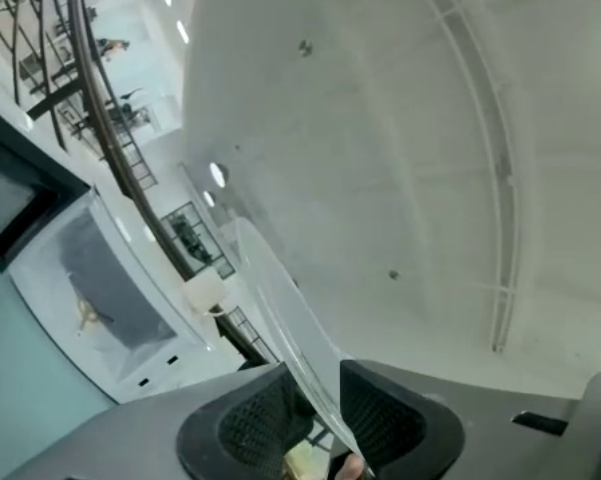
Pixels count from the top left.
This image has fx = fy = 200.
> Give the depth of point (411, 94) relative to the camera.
About 1.82 metres.
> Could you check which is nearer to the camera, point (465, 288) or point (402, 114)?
Point (402, 114).
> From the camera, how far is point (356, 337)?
About 3.81 metres.
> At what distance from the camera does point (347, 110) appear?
About 2.53 metres.
